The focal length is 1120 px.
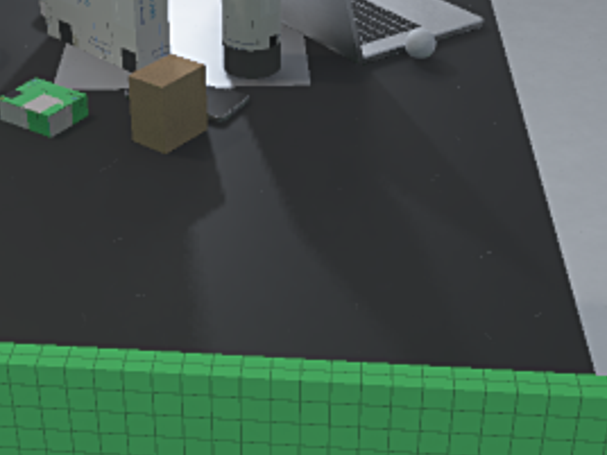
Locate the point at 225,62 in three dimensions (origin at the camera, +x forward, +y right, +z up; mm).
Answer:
(1429, -100, 213)

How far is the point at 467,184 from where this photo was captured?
1214 millimetres

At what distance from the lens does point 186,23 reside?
156.7cm

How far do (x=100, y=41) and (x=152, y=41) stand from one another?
8.1 cm

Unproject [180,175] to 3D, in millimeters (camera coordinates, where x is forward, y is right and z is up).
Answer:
(1221, -135, 57)

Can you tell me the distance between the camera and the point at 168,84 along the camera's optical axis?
1219mm

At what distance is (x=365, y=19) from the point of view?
155.1 cm

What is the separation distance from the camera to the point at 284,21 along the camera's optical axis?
1562mm

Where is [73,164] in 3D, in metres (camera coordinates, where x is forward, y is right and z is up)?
(1.238, -0.257, 0.070)

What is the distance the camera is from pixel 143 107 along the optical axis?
4.084ft

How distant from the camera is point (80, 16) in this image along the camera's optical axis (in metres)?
1.460

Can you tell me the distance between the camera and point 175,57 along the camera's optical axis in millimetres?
1275

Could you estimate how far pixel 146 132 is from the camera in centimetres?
126.2

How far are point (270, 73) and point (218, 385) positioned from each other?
30.68 inches
